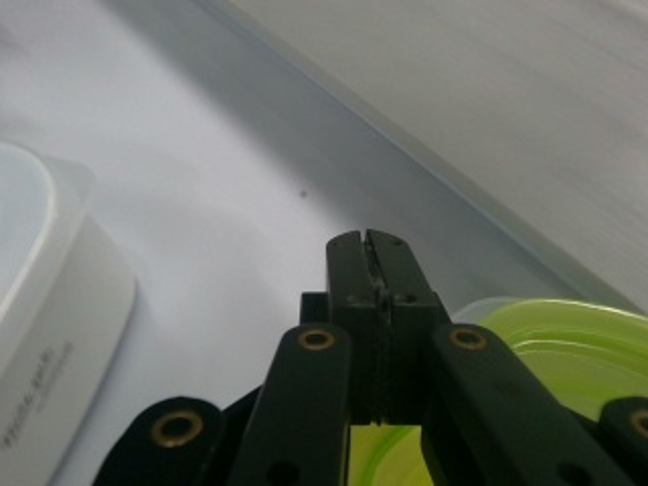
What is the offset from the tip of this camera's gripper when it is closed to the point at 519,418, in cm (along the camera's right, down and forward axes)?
(1.5, 1.5, -5.9)

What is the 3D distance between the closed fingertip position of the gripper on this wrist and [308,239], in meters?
0.067

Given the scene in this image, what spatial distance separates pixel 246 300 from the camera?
0.548 feet

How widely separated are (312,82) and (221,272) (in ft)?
0.350

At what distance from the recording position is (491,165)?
0.562 ft

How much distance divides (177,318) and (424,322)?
0.114 m

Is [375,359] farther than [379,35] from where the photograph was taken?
No

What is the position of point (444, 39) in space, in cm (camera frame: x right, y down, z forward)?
(5.6, -9.5, 20.5)

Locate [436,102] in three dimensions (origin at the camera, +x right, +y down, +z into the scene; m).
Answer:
(0.048, -0.060, 0.187)

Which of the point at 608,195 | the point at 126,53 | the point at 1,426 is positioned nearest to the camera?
the point at 1,426

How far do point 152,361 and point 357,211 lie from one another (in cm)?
9.7

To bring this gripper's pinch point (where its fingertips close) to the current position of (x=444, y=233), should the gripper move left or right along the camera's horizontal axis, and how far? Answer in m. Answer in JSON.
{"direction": "right", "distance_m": 0.039}

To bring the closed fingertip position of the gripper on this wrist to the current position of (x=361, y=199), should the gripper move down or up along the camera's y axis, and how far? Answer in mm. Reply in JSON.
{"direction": "up", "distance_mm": 25}

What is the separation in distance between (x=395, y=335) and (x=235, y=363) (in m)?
0.094

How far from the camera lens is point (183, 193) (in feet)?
0.625

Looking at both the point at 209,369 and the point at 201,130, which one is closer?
the point at 209,369

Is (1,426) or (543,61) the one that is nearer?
(1,426)

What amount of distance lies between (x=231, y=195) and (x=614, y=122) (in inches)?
6.34

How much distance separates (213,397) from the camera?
0.497ft

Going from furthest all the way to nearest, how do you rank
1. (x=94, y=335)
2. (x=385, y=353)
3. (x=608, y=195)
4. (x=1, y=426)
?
(x=608, y=195) → (x=94, y=335) → (x=1, y=426) → (x=385, y=353)

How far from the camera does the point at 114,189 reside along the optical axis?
0.193 meters

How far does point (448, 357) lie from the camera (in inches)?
2.61

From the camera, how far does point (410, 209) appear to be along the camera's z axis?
18.1cm

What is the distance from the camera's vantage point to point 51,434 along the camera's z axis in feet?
0.422

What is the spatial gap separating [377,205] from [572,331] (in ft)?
0.276

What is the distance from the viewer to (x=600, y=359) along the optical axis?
0.432 ft

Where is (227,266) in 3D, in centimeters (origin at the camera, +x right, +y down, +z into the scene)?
(-3.8, 0.9, 17.4)
